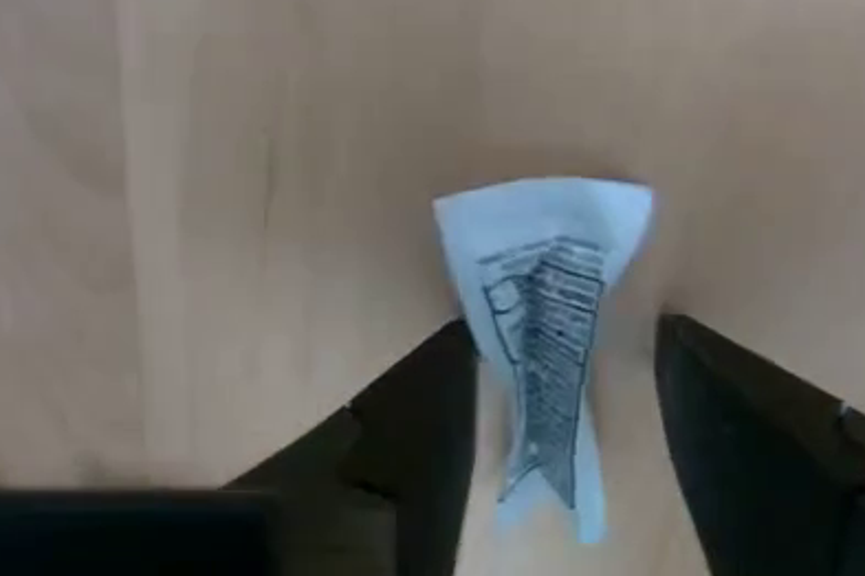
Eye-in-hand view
Which direction along each gripper axis, and how far, to get the fingertips on the small white printed packet near (x=546, y=339)? Answer in a sentence.
Getting the fingertips onto the small white printed packet near (x=546, y=339) requires moving 0.3 centimetres to the left, 0.3 centimetres up and 0.5 centimetres back.
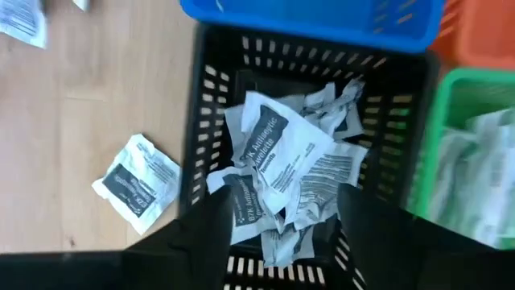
Which direction along each gripper axis, and how far, to get the fingertips on the black bin near (x=195, y=121)? Answer in a sentence.
Getting the fingertips onto the black bin near (x=195, y=121) requires moving 4.0 centimetres to the left, 2.5 centimetres up and 2.2 centimetres forward.
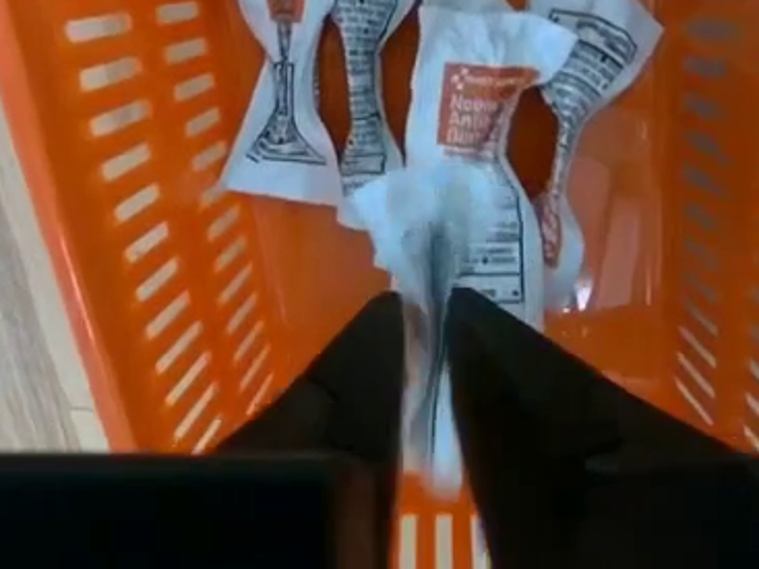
Which direction along each gripper axis, and how far, to get the fingertips on the white packet near (x=462, y=174)? Answer in a sentence.
Getting the fingertips onto the white packet near (x=462, y=174) requires moving 0.9 centimetres to the right, 1.7 centimetres up and 2.0 centimetres forward.
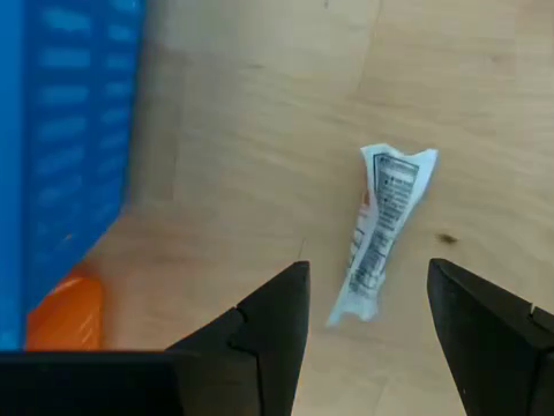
Which direction along each gripper axis, and how far, to get the fingertips on the blue bin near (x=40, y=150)? Answer in a sentence.
Getting the fingertips onto the blue bin requires moving 6.7 centimetres to the left, 4.1 centimetres up and 2.4 centimetres back.
